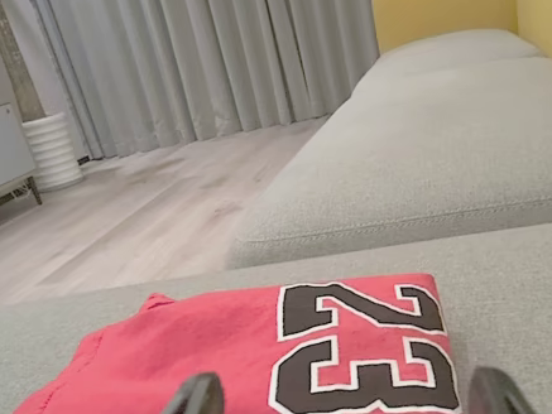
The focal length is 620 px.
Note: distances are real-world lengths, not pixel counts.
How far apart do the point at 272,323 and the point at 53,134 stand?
11.434ft

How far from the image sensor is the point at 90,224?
2610mm

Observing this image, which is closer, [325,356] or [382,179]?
[325,356]

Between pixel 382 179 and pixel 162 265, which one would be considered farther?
pixel 162 265

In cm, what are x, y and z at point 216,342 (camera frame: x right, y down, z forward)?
(-2.8, 6.3, 28.7)

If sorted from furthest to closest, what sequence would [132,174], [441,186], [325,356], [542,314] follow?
1. [132,174]
2. [441,186]
3. [542,314]
4. [325,356]

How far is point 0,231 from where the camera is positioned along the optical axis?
286.5 centimetres

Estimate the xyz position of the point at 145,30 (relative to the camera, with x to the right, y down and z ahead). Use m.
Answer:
(-0.745, -0.998, 4.006)

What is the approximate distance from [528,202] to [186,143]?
360.9 cm

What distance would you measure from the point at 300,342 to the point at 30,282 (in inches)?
76.37

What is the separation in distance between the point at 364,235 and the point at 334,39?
3.25 meters

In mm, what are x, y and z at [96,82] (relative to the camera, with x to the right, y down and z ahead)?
(-1086, -733, 4170)

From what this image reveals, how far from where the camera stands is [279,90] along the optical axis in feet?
12.91

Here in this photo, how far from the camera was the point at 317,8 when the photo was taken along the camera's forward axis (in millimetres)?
3751

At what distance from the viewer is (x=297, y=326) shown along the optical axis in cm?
27.3

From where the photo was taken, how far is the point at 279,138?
11.394 ft

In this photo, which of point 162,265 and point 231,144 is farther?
point 231,144

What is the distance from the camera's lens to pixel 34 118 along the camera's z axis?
3.62 metres

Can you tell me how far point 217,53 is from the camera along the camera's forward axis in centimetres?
395.0

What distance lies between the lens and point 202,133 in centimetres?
411.8

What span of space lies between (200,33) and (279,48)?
473 millimetres

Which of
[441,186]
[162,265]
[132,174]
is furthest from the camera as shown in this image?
[132,174]

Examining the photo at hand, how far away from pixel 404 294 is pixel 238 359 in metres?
0.08
